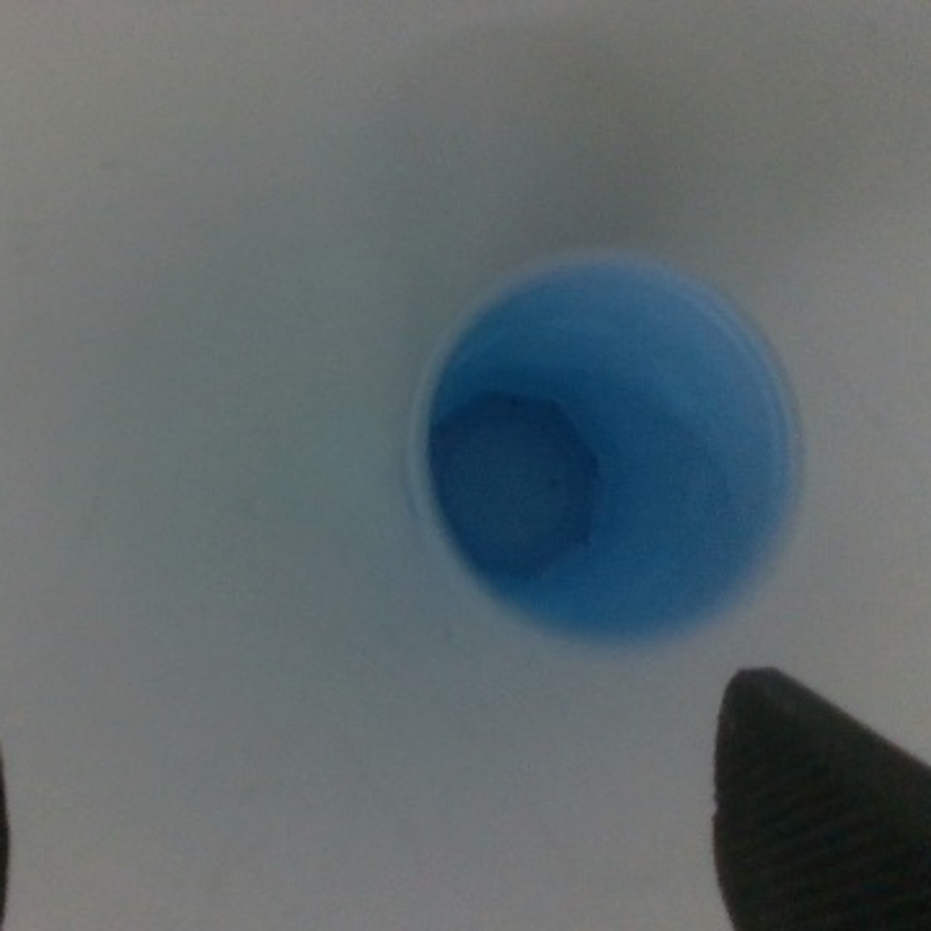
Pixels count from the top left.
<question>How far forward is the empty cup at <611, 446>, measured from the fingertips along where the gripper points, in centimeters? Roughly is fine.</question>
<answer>Roughly 15 centimeters ahead of the tips.</answer>
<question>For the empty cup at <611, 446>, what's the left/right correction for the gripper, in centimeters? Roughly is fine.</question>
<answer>6 centimeters right.</answer>
